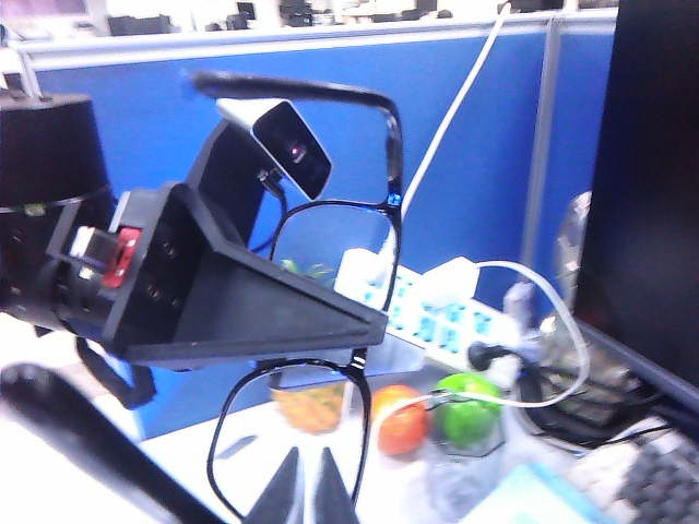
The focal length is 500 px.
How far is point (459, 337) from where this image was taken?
64.7cm

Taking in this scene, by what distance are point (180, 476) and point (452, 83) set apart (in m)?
0.559

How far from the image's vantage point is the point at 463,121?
0.628m

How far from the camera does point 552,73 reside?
64.6 cm

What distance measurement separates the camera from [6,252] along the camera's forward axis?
21.8cm

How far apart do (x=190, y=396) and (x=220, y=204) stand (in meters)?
0.474

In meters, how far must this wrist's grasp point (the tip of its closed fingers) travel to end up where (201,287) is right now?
0.094

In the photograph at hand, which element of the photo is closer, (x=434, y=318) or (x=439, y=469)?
(x=439, y=469)

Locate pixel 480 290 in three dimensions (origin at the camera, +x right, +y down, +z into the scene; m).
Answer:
(0.193, 0.048, 0.774)

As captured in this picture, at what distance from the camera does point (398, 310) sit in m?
0.615

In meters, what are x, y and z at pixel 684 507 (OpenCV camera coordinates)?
(0.305, 0.230, 0.460)

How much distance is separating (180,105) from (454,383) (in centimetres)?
42.6

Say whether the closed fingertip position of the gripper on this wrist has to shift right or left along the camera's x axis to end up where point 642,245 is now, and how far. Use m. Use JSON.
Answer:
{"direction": "right", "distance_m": 0.247}

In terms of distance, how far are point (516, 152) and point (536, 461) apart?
0.399 metres

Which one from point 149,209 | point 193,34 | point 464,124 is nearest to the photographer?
point 149,209

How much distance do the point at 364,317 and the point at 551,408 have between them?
1.720 ft

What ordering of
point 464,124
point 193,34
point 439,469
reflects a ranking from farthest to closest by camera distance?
1. point 464,124
2. point 439,469
3. point 193,34

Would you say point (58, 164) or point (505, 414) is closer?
point (58, 164)

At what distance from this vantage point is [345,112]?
0.556 m

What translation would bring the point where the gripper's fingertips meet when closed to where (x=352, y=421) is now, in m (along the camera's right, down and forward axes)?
(0.004, 0.171, 0.543)

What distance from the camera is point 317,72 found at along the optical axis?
524 mm

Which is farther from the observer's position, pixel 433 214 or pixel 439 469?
pixel 433 214

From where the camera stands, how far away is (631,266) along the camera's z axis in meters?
0.432

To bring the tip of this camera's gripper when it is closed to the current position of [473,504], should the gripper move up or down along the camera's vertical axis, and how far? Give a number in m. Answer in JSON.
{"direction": "down", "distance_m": 0.217}

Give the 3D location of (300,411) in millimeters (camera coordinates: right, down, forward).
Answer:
(-66, 182, 601)

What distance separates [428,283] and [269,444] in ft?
0.916

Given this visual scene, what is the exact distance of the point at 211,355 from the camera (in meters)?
0.158
